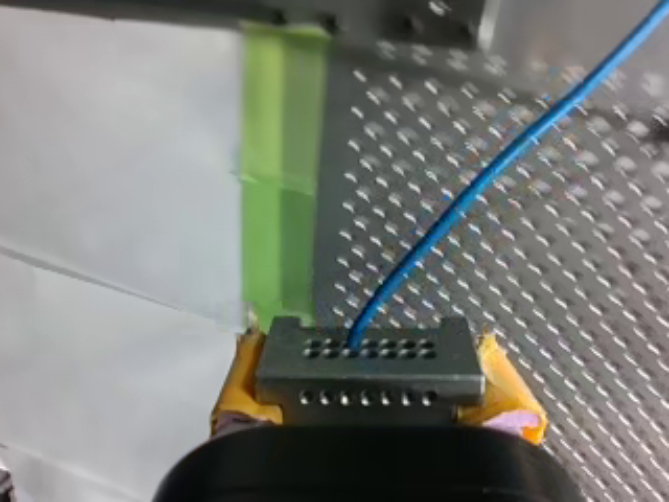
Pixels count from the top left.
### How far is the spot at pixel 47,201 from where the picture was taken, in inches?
Around 18.4 in.

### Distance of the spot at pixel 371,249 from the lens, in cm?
Roughly 40.4 cm from the viewpoint.

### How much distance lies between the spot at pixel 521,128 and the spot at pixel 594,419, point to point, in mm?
It's about 206 mm.

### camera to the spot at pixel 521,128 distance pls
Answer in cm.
I'd say 34.4 cm.

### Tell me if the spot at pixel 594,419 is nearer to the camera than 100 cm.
Yes.

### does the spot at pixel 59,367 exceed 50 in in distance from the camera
No.

